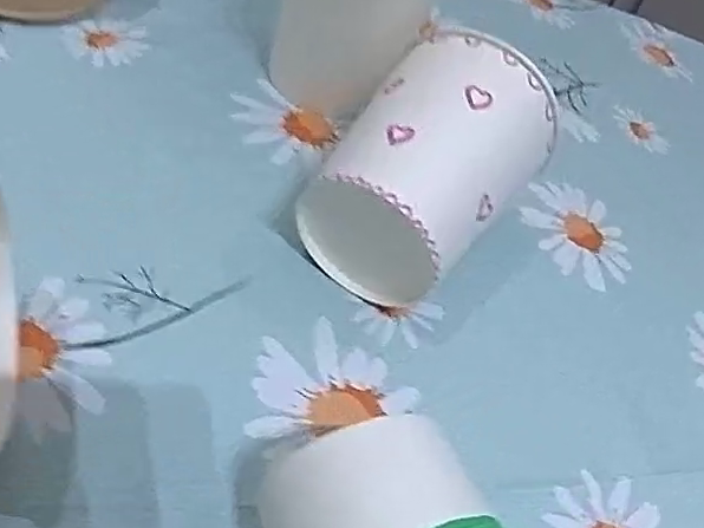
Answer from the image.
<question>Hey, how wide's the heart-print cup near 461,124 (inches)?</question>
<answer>2.2</answer>
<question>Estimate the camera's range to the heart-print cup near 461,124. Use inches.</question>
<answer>8.9</answer>
